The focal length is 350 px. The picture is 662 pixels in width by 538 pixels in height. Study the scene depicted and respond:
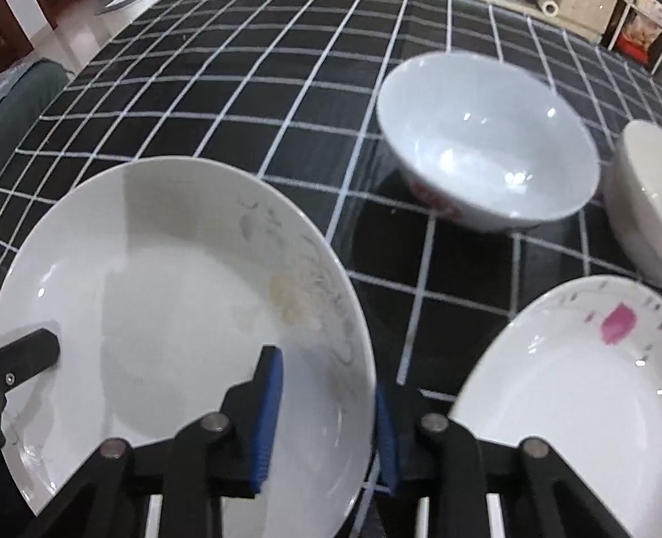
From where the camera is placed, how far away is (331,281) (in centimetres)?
11.1

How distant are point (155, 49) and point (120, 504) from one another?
0.39 meters

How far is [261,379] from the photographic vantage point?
0.316 ft

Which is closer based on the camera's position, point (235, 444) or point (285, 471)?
point (235, 444)

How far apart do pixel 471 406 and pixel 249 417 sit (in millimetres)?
78

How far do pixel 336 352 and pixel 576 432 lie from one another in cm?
13.1

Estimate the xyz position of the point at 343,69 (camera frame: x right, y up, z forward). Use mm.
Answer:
(10, 155, 235)

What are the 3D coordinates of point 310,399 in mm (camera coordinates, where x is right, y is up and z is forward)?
(-7, -45, 113)

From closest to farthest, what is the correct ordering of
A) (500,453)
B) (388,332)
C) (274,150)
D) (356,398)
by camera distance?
1. (500,453)
2. (356,398)
3. (388,332)
4. (274,150)

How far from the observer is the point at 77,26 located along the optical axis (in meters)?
1.43

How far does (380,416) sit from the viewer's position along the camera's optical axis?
87 millimetres

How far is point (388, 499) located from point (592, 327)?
0.416ft

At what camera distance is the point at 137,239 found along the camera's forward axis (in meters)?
0.14

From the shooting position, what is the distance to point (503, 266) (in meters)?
0.17

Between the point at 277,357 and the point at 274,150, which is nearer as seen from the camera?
the point at 277,357

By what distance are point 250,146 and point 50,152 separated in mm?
208

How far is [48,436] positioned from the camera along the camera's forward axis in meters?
0.11

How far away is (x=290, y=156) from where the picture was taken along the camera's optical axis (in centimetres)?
19.9

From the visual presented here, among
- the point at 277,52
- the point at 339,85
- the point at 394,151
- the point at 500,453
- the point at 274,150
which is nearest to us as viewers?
the point at 500,453

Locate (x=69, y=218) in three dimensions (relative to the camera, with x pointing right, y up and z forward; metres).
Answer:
(-0.123, 0.024, 0.127)

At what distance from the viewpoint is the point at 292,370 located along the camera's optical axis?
0.396 feet

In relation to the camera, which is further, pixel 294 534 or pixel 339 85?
pixel 339 85

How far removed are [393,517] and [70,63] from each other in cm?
208.7
